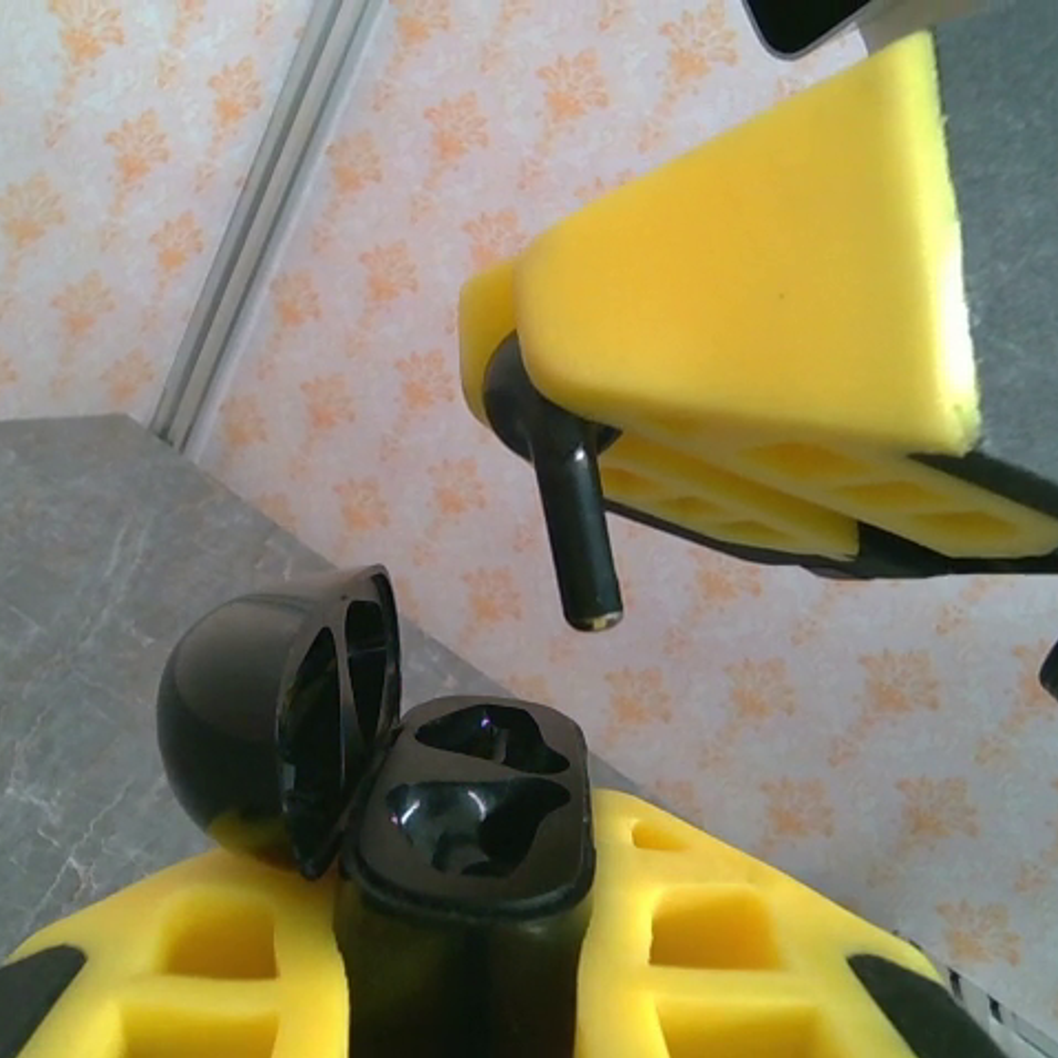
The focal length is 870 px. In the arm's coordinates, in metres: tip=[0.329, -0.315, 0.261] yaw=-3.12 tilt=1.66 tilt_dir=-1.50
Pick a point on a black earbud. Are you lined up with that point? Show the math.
Black earbud: at (566, 506)
Spot straight below the gripper: (459, 853)
Gap right in the image ≈ -0.008 m (measured parallel to the ground, though from here the point appears right of the landing spot)
Gap up in the image ≈ 0.004 m
Image right, in the arm's axes = (cos(yaw), sin(yaw)) = (cos(-3.12), sin(-3.12)) = (-1.000, -0.022)
Image up, in the arm's axes = (-sin(yaw), cos(yaw)) = (0.022, -1.000)
Move = gap right × image right + gap up × image up = -0.008 × (-1.000, -0.022) + 0.004 × (0.022, -1.000) = (0.008, -0.004) m
New position = tip + move = (0.329, -0.315) + (0.008, -0.004) = (0.337, -0.319) m
Length of the move = √(0.008² + (-0.004)²) = 0.009 m
Lined up (within 0.02 m)? 0.009 < 0.02, so yes
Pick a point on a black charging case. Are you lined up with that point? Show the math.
Black charging case: at (464, 836)
Spot straight below the gripper: (459, 853)
Gap right in the image ≈ -0.004 m
Gap up in the image ≈ -0.012 m
Image right, in the arm's axes = (cos(yaw), sin(yaw)) = (cos(-3.12), sin(-3.12)) = (-1.000, -0.022)
Image up, in the arm's axes = (-sin(yaw), cos(yaw)) = (0.022, -1.000)
Move = gap right × image right + gap up × image up = -0.004 × (-1.000, -0.022) + (-0.012) × (0.022, -1.000) = (0.004, 0.012) m
New position = tip + move = (0.329, -0.315) + (0.004, 0.012) = (0.333, -0.303) m
Length of the move = √(0.004² + 0.012²) = 0.013 m
Lined up (within 0.02 m)? 0.013 < 0.02, so yes
